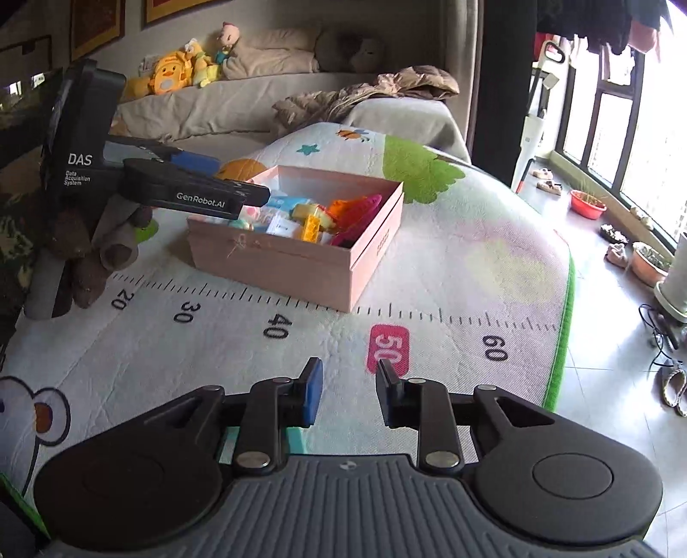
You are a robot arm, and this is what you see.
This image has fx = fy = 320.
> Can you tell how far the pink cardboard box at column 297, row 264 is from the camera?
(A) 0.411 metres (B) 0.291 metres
B
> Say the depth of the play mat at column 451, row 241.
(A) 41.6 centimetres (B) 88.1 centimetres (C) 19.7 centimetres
A
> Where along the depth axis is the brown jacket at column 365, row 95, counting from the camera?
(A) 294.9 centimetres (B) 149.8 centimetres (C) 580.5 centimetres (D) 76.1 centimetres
D
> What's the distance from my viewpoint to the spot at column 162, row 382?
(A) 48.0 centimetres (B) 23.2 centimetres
B
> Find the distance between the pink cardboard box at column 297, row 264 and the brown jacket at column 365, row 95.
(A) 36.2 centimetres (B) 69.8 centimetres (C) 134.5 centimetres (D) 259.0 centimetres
B
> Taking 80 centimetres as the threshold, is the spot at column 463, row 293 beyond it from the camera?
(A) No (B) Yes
A
